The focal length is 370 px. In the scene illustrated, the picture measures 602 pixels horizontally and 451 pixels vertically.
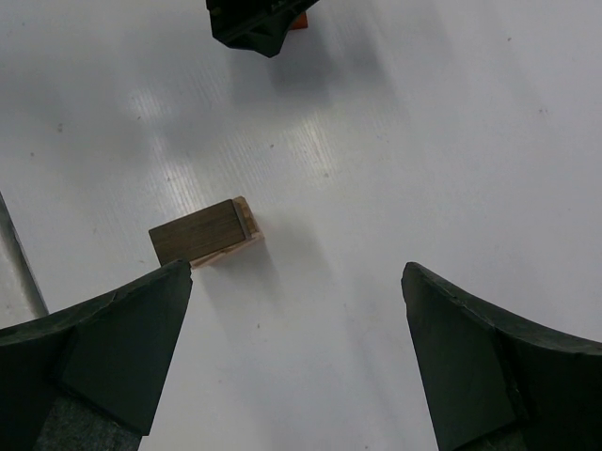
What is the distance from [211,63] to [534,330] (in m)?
0.387

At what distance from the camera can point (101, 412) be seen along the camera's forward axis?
0.088m

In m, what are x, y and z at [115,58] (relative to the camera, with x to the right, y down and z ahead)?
(-0.202, -0.173, 0.383)

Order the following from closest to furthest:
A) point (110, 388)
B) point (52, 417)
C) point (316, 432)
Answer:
point (52, 417) < point (110, 388) < point (316, 432)

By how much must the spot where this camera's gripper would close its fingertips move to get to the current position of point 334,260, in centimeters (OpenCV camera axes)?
(3.2, 1.9, 22.5)

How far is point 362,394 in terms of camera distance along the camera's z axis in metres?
0.370

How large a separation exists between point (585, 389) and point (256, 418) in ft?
1.234

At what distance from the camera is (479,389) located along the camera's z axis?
0.080 m

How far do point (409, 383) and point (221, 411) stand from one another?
0.631 feet

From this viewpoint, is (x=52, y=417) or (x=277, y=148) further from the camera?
(x=277, y=148)

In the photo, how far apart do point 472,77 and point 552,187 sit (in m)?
0.140

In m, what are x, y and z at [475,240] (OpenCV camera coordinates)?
(0.170, 0.017, 0.374)

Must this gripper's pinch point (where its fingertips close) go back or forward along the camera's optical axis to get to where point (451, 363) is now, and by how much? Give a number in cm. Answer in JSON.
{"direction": "back", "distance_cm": 5.3}

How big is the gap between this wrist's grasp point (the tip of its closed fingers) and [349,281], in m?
0.233

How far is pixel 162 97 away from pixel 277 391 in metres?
0.324

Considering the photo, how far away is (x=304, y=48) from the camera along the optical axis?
0.381m

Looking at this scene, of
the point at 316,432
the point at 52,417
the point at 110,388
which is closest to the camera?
the point at 52,417

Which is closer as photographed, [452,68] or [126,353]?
[126,353]

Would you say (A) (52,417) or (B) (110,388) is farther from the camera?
(B) (110,388)

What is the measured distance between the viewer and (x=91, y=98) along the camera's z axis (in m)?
0.382

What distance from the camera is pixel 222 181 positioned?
0.378 metres

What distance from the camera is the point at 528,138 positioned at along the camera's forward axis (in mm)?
376

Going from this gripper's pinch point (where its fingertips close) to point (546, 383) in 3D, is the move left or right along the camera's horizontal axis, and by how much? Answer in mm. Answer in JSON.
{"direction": "right", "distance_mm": 43}

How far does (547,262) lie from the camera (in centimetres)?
37.2

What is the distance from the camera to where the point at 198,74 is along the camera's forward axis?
38.1 cm

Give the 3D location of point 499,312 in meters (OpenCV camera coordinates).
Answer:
(0.048, 0.022, 0.092)

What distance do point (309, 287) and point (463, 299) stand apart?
279 millimetres
